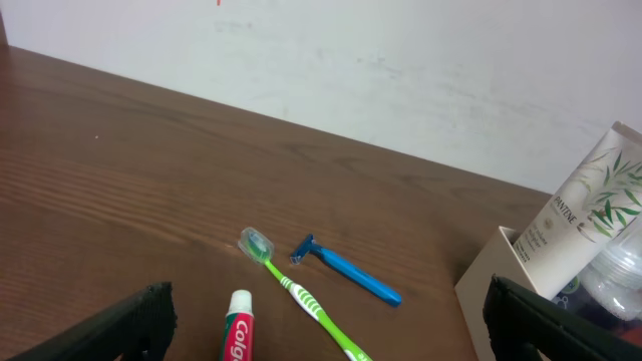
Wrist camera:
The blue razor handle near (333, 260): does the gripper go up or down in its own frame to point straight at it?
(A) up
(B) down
B

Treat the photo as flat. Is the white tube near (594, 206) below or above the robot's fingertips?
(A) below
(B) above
B

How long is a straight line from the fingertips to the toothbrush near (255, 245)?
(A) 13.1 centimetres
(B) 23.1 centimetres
B

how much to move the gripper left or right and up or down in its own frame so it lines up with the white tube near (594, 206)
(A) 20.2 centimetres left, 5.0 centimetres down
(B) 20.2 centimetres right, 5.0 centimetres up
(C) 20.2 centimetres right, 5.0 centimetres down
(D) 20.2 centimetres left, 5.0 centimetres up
C

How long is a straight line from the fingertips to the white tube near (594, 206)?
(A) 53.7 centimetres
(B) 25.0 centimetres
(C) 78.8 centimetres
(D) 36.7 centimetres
B

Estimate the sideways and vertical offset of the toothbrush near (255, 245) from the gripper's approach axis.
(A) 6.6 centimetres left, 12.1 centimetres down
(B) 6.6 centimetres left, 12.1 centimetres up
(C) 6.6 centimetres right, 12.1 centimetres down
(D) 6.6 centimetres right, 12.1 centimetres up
A

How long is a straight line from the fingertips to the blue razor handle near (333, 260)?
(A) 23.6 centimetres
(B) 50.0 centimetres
A

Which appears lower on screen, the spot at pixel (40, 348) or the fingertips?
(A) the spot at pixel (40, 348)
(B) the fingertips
A

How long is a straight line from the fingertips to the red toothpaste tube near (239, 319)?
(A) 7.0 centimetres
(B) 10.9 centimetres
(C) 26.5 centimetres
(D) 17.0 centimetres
D

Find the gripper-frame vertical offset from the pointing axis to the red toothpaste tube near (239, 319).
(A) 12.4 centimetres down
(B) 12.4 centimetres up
A

